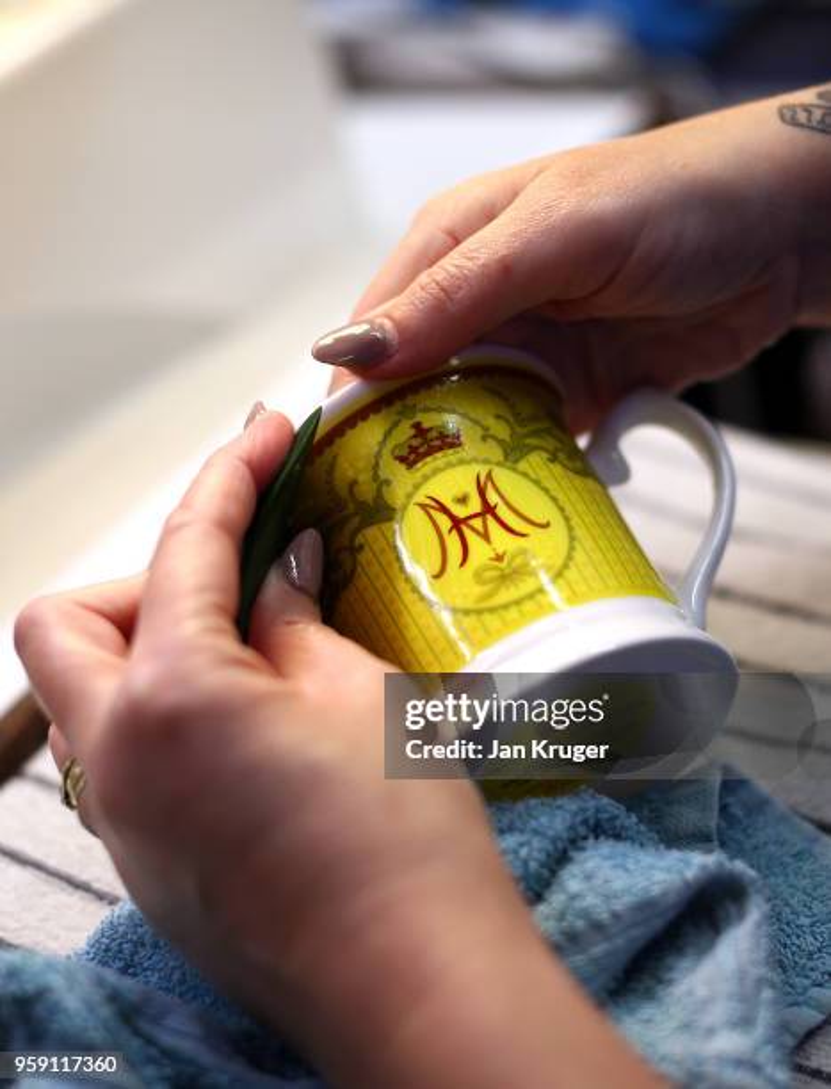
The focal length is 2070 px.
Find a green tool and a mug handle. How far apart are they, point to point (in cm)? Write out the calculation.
Green tool: at (273, 520), depth ≈ 50.1 cm
Mug handle: at (712, 456), depth ≈ 56.7 cm
Offset in the image plane ≈ 11.8 cm
Depth offset = 56.7 − 50.1 = 6.6 cm
Distance = √(offset in the image plane² + depth offset²) = √(11.8² + 6.6²) = 13.5 cm
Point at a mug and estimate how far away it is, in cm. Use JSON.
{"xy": [500, 525], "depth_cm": 48.9}
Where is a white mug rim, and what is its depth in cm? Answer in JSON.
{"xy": [436, 372], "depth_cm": 52.2}
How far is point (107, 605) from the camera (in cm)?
50.8
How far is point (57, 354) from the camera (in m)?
0.77
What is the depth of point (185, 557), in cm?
47.2
